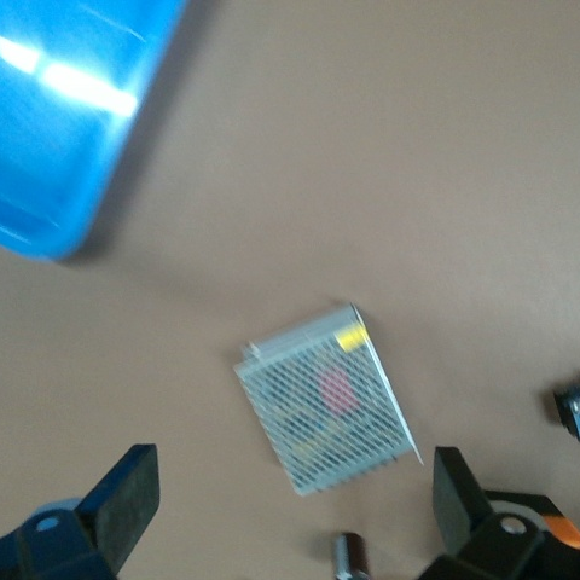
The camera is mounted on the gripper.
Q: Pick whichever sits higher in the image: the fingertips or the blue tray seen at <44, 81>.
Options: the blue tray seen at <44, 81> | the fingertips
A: the blue tray seen at <44, 81>
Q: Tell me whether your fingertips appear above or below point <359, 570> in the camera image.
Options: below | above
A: above
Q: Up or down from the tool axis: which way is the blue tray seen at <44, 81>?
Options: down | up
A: up
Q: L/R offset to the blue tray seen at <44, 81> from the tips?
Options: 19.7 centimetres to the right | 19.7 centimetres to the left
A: 19.7 centimetres to the left
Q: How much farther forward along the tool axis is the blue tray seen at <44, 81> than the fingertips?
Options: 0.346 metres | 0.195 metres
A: 0.195 metres
